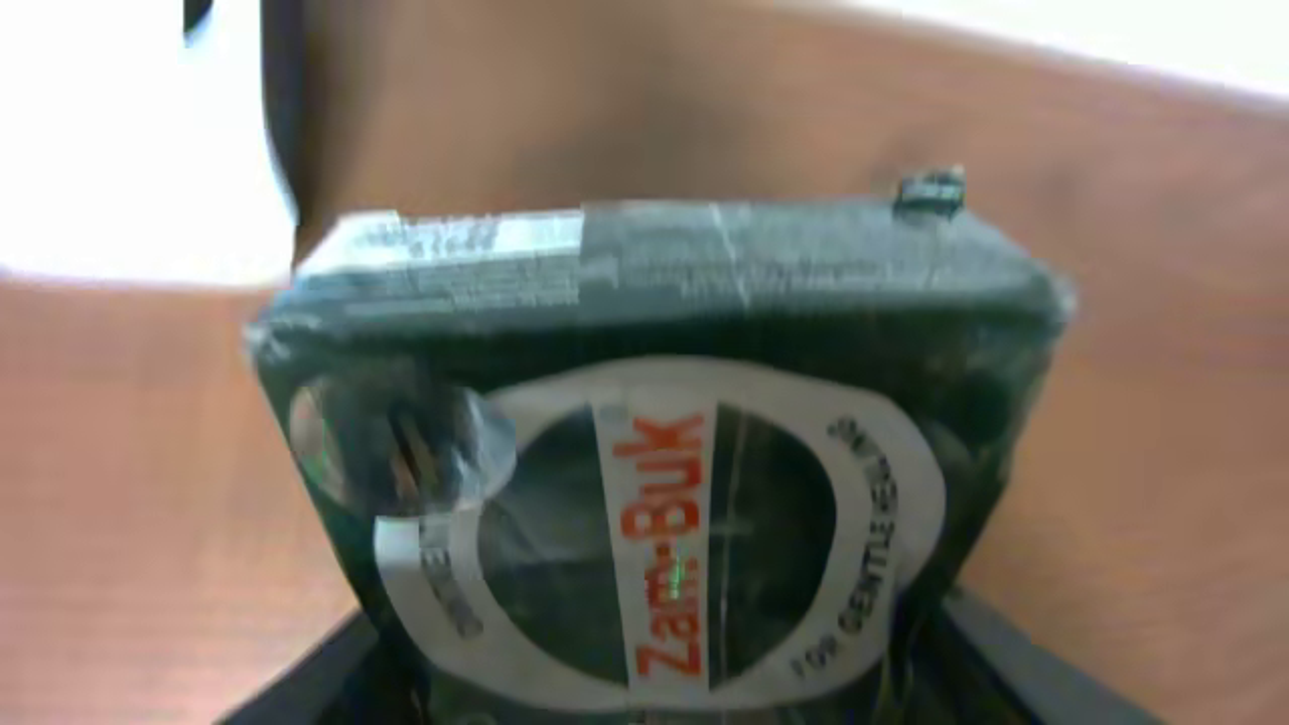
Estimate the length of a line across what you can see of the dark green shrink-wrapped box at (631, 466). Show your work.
True size ≈ 6.3 cm
Endpoints: (309, 488), (1014, 441)
Size in the image = sqrt((1014 - 309)^2 + (488 - 441)^2) = 707 px
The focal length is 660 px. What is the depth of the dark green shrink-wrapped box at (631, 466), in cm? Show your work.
Depth = focal length * true size / size in the image = 660 * 6.3 / 707 = 5.9 cm
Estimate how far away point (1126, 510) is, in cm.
27.7
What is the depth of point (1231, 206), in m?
0.34
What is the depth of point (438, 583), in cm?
6.4
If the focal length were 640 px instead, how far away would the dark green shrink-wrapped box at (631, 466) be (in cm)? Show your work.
Depth = focal length * true size / size in the image = 640 * 6.3 / 707 = 5.7 cm
